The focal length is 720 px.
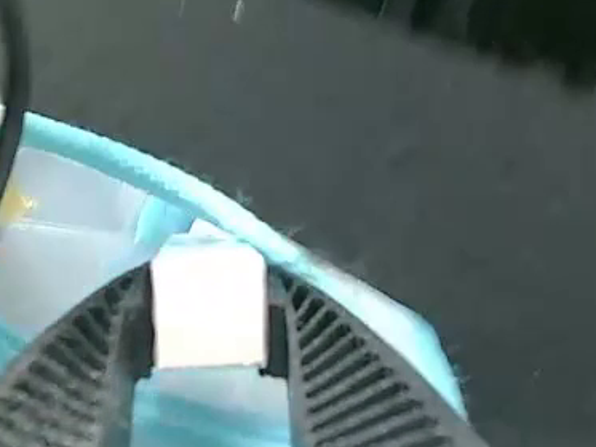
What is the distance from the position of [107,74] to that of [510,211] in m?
0.230

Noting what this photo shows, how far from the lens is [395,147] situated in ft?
1.291

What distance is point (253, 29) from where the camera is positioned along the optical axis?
444 mm

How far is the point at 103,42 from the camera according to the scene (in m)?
0.418

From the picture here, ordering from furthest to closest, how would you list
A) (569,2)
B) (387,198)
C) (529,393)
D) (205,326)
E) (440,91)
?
(569,2), (440,91), (387,198), (529,393), (205,326)

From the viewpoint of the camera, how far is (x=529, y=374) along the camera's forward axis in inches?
12.49

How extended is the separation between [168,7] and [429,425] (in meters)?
0.404

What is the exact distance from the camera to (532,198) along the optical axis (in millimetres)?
384

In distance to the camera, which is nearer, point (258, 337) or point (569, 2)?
point (258, 337)

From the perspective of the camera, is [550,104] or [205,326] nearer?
[205,326]

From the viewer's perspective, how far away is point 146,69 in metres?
0.407

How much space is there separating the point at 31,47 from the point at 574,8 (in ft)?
4.813

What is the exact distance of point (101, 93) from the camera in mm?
389

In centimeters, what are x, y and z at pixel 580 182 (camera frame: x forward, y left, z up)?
(39.6, -15.0, 2.2)

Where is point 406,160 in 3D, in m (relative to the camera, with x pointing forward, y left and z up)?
(0.390, -0.058, 0.034)

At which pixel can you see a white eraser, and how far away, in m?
(208, 324), 0.122 m

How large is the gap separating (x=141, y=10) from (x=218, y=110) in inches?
4.07

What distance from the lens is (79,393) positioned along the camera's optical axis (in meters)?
0.093
